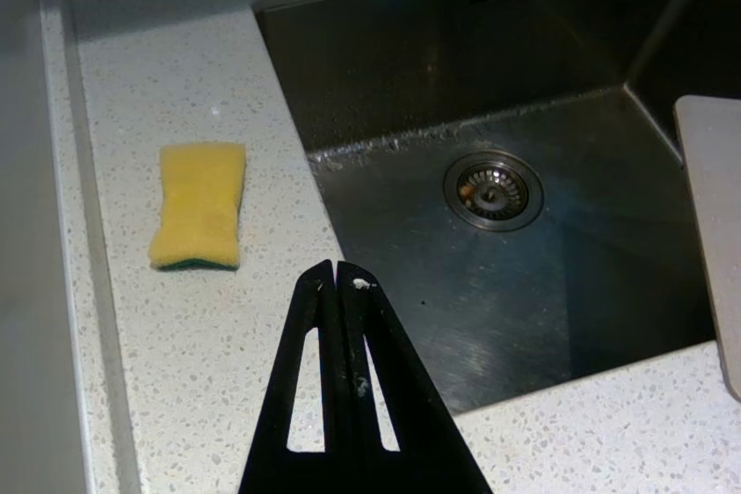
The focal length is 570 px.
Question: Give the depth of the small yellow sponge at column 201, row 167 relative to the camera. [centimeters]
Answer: approx. 38.9 centimeters

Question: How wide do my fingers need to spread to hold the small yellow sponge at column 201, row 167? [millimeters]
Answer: approx. 51 millimeters

